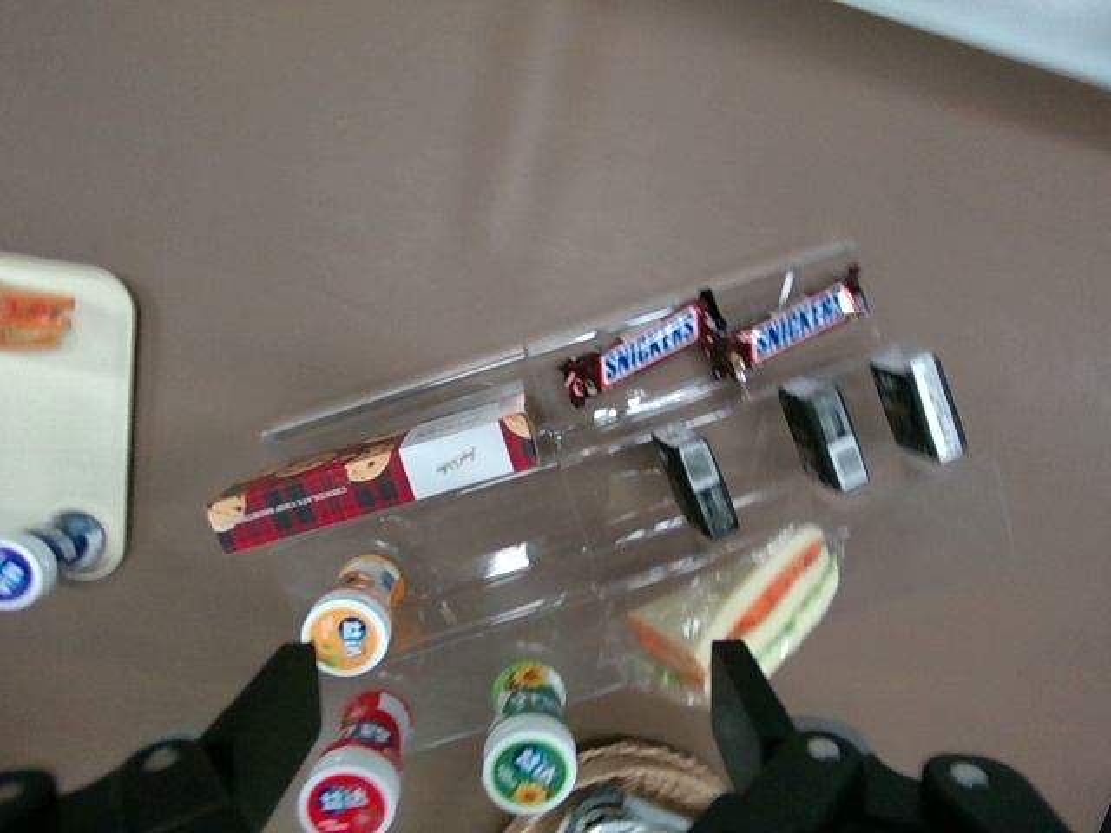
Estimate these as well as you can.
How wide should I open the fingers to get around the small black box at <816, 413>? About 4.4 centimetres across.
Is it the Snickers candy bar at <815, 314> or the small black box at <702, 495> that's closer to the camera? The small black box is nearer.
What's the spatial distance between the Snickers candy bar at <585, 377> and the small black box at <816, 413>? Around 18.0 centimetres.
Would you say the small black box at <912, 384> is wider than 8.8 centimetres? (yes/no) no
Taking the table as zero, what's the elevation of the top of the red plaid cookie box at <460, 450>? Its top is 11.2 centimetres up.
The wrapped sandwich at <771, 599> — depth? 40.3 centimetres.
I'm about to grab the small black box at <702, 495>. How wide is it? It's about 3.5 centimetres across.
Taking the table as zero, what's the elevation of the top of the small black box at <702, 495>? Its top is 14.5 centimetres up.
